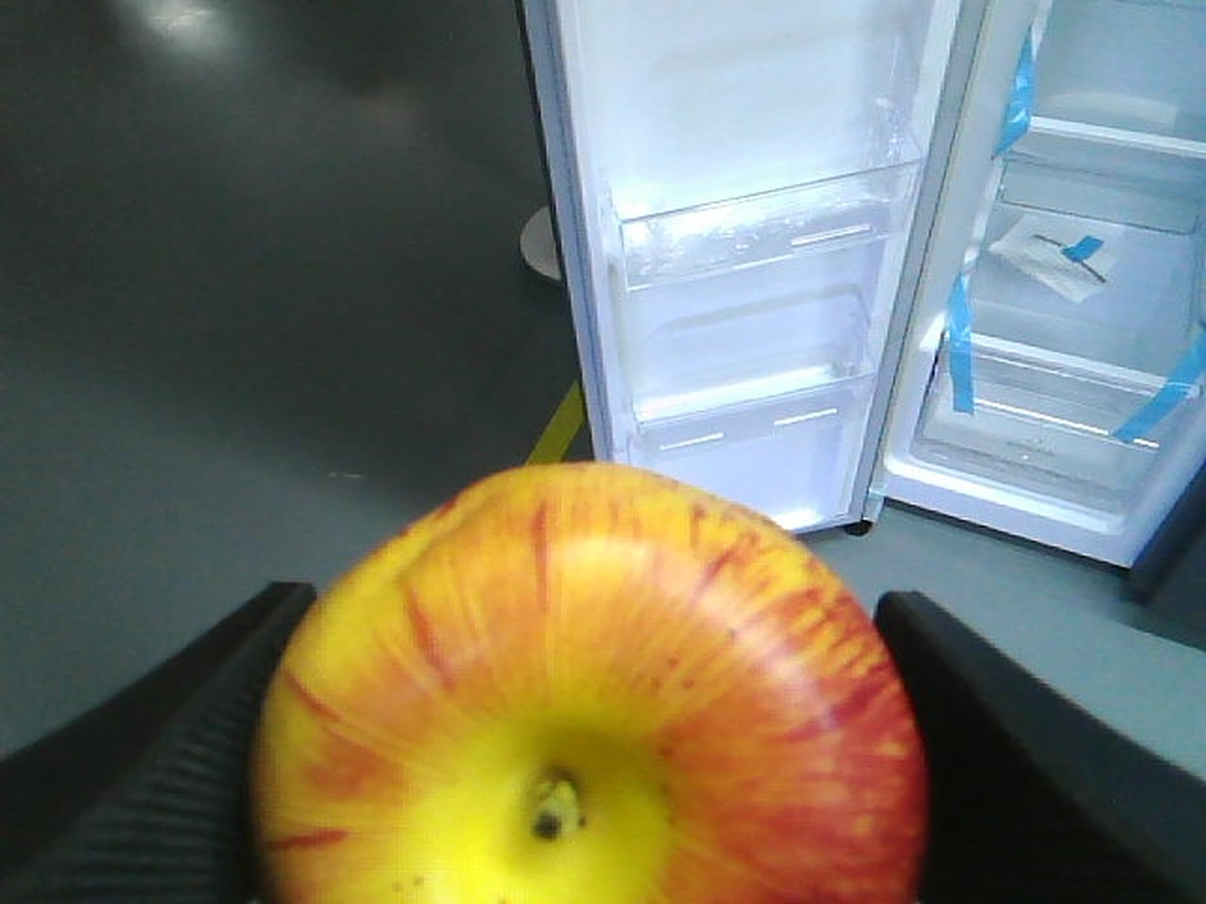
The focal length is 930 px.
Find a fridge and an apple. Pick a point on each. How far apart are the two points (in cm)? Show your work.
Fridge: pixel (1075, 283), depth ≈ 121.3 cm
Apple: pixel (592, 660), depth ≈ 8.8 cm
Offset across the image ≈ 64.9 cm
Depth offset = 121.3 - 8.8 = 112.5 cm
Distance = √(offset across the image² + depth offset²) = √(64.9² + 112.5²) = 129.9 cm
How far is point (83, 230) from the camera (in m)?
2.139
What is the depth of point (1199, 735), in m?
1.191
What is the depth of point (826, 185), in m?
0.831
